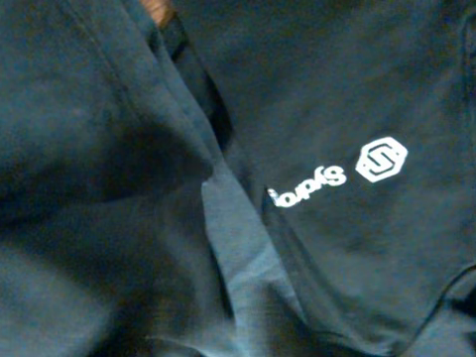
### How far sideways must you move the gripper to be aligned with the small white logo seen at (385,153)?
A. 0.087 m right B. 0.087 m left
A.

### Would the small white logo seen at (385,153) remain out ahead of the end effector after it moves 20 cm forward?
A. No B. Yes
A.

